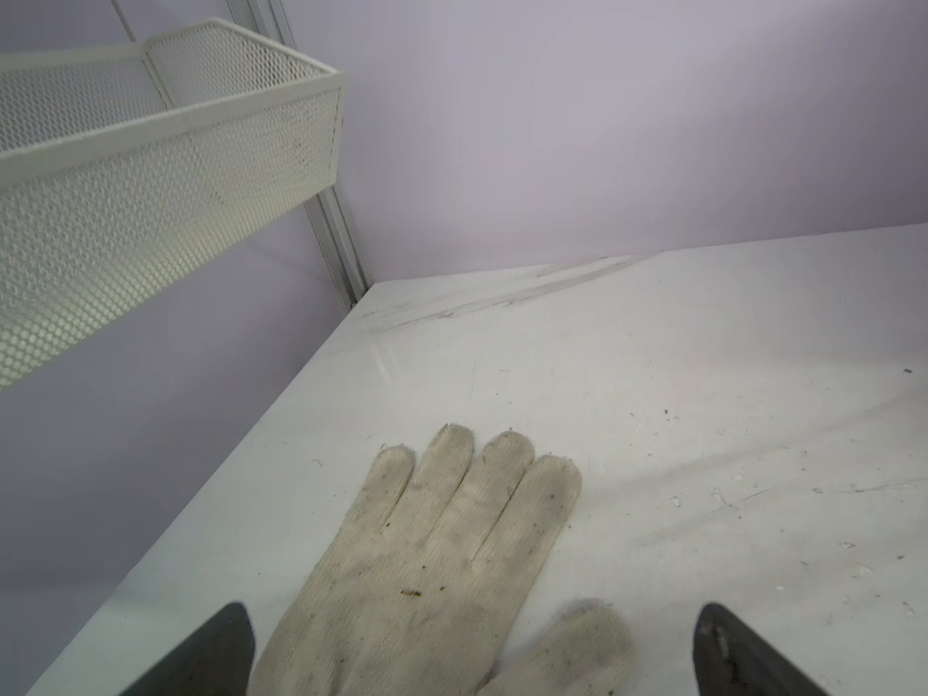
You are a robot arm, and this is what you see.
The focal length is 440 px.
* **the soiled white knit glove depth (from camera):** 0.17m
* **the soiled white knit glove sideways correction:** 0.04m to the left
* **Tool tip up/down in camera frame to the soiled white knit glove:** down
